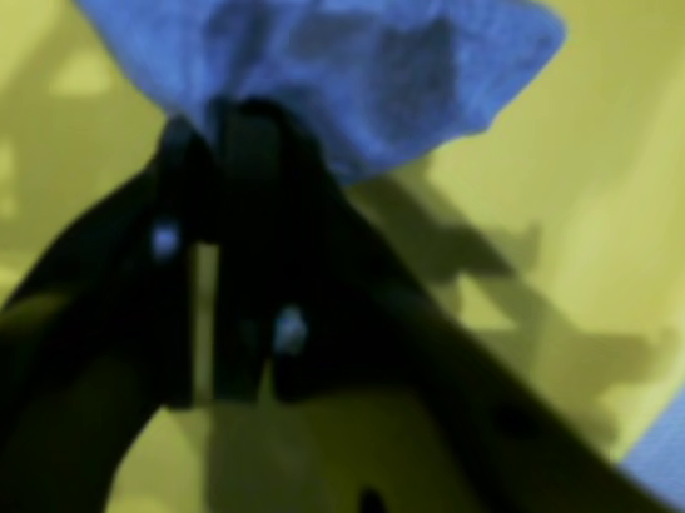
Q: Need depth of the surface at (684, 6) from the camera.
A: Looks like 5.5 inches.
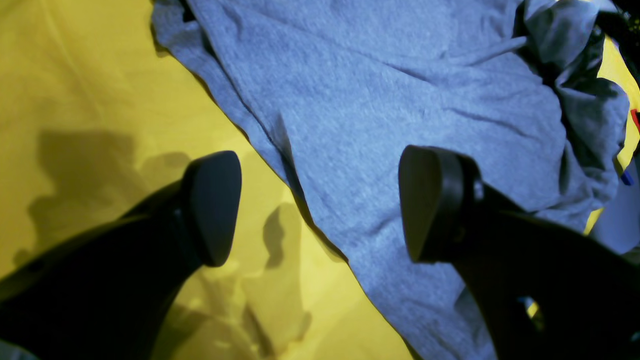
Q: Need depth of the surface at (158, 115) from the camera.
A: Looks like 7.6 inches.
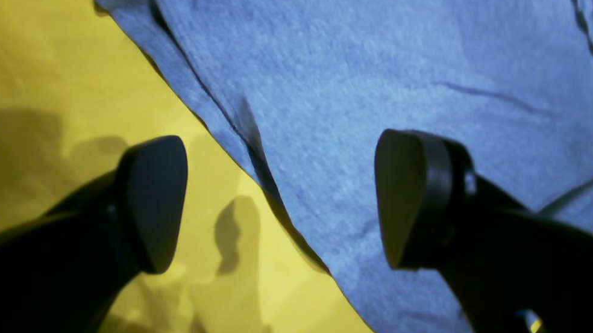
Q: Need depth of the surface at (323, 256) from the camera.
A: Looks like 8.2 inches.
